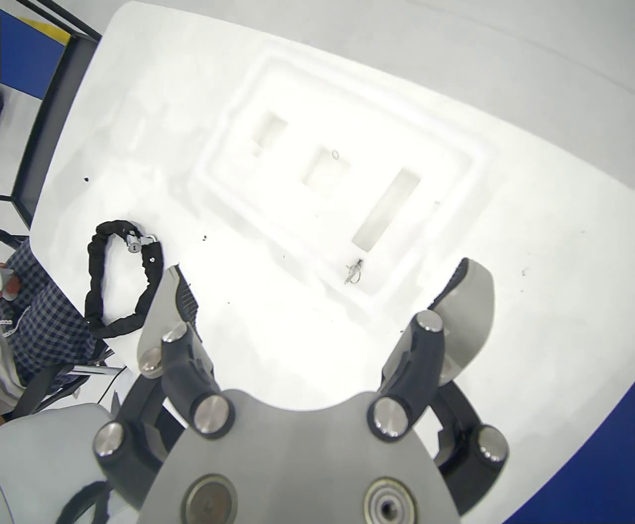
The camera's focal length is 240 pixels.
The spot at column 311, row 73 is 1 in above the work surface.
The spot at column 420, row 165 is 1 in above the work surface.
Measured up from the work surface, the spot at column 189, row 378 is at 10 in.
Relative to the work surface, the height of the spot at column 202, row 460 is 10 in.
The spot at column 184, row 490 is 10 in above the work surface.
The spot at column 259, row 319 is 0 in above the work surface.
